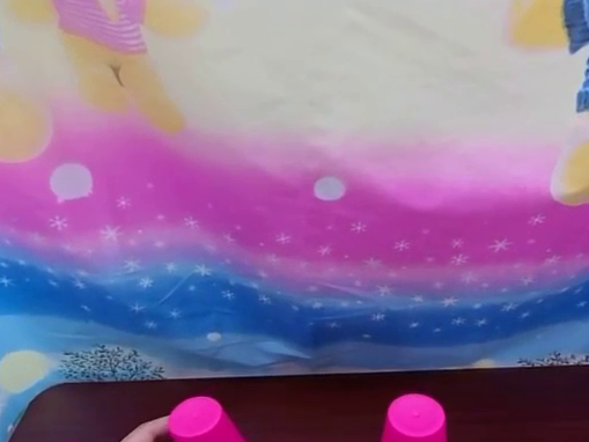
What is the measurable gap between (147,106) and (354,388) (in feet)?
1.747

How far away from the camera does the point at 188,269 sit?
0.626m

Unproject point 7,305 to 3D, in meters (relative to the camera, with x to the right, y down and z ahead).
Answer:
(-0.344, 0.115, 0.671)

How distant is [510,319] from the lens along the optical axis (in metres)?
0.623

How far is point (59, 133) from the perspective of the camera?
0.519 meters

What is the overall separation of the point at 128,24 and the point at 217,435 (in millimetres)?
349

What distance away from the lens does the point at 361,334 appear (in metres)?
0.634

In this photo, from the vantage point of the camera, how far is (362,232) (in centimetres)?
50.8

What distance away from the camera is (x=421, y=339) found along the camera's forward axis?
0.639 meters

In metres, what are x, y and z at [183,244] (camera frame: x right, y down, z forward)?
(-0.120, 0.030, 0.606)

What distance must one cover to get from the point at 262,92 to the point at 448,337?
395mm

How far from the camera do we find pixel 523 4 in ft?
1.322

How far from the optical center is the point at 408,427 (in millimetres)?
378

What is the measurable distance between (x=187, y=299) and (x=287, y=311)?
12.3 centimetres

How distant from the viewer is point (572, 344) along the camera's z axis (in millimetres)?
701

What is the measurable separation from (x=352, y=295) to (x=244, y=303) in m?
0.137

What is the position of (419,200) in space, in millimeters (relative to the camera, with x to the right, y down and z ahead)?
(110, -19, 475)
